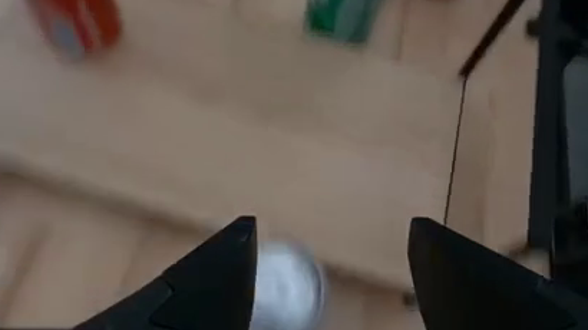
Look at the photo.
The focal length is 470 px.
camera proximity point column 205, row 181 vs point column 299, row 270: Point column 299, row 270.
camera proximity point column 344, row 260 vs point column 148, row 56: Point column 344, row 260.
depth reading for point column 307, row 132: 372 millimetres.
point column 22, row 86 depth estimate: 362 millimetres.
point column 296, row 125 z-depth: 374 millimetres.
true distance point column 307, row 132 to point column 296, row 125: 11 millimetres.
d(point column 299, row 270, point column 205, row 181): 130 millimetres.
